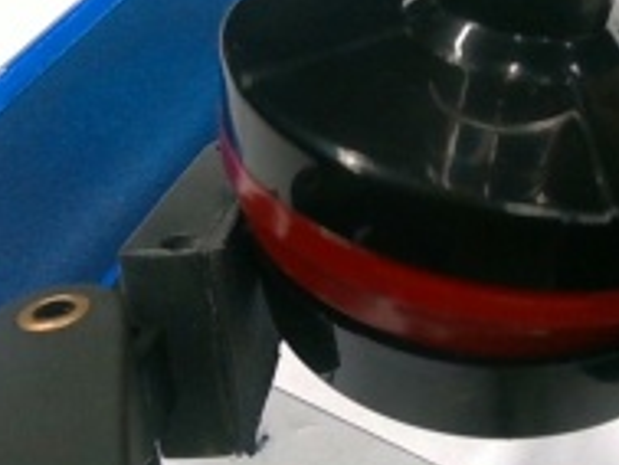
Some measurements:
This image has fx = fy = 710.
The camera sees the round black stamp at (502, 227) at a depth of 5.1 centimeters.
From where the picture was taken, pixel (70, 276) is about 17.9 centimeters away.
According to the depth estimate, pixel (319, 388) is 16.4 centimeters from the camera.
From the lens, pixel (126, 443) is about 5.4 centimeters away.
